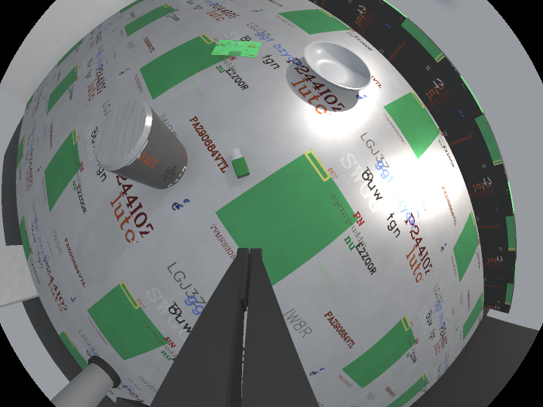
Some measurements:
[INFO] point column 203, row 22 to the plug at column 239, row 163 depth separation (mm): 36
[INFO] camera-nearest of the can at column 139, row 146 and the bowl at column 337, row 66: can
[INFO] point column 289, row 35 distance from viewpoint (mm): 271
[INFO] real distance the can at column 139, row 146 to the card at column 237, row 48 (mm): 281
[INFO] direct distance the bowl at column 337, row 66–the plug at column 239, row 163 (mm): 270
[INFO] the card at column 237, row 48 depth from viewpoint (mm): 255
[INFO] point column 351, row 145 depth (mm): 254
[INFO] point column 302, row 29 camera range (mm): 278
